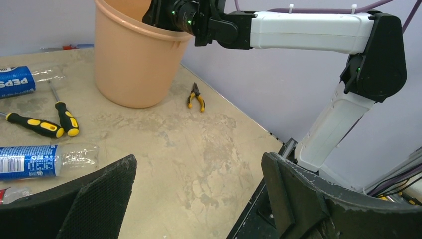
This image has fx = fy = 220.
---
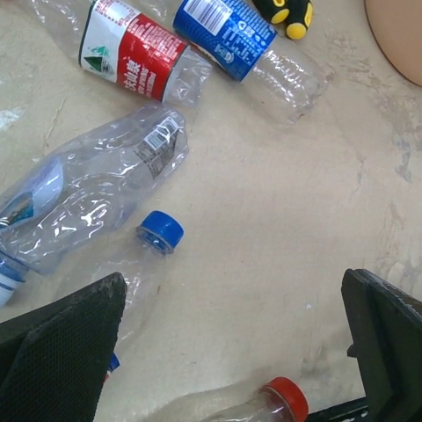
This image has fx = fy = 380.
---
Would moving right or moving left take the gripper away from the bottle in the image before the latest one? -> right
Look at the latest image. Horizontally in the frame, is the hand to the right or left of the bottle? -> right
